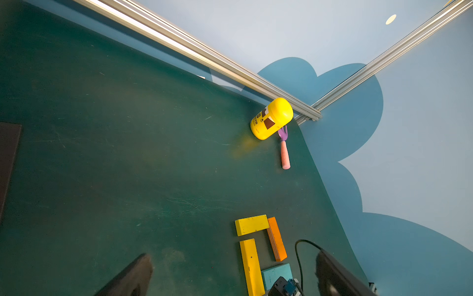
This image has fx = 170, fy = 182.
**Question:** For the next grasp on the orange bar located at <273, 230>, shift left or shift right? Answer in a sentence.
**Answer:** Compared with the jaws, the orange bar located at <273, 230> is off to the right.

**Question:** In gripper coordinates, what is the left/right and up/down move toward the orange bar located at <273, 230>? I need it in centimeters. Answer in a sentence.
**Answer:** The in-plane displacement from the gripper axis to the orange bar located at <273, 230> amounts to 8.9 cm right and 21.7 cm down.

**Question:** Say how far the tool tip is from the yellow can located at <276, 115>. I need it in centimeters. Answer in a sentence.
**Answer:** The yellow can located at <276, 115> sits 38.7 cm from the gripper's fingertips.

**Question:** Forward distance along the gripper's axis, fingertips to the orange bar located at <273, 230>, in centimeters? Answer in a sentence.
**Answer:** The orange bar located at <273, 230> lies ahead of the gripper tips, along the gripper axis, by 20.0 cm.

